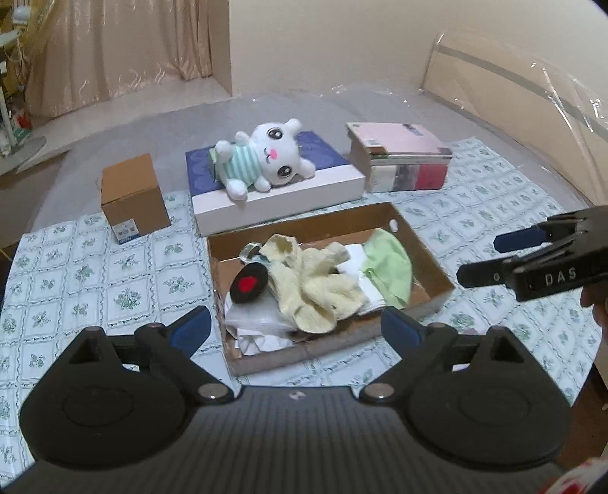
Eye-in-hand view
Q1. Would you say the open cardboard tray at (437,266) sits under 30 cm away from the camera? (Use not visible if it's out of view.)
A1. Nope

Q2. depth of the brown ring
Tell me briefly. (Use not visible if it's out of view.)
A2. not visible

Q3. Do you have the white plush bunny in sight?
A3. Yep

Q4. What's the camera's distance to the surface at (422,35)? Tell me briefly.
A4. That's 125.3 cm.

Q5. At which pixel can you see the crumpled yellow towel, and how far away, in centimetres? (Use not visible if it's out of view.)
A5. (304,289), 36.5 cm

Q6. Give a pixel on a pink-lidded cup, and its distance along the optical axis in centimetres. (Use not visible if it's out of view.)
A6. not visible

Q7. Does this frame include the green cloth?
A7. Yep

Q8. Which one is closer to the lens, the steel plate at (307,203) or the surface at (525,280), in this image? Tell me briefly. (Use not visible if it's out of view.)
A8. not visible

